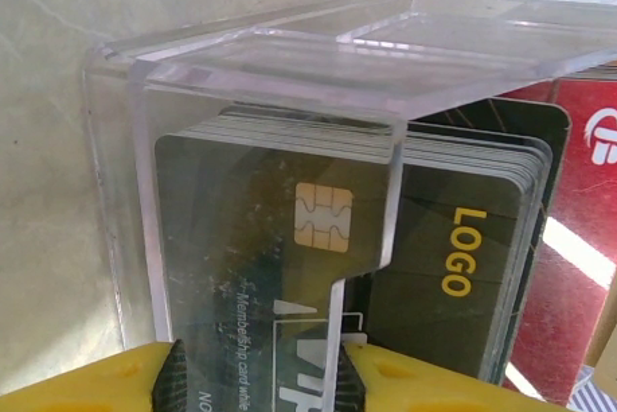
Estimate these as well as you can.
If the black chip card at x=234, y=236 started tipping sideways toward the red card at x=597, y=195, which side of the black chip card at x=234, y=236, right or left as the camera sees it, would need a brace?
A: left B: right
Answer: B
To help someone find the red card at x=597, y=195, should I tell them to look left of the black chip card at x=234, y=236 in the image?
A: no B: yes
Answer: A
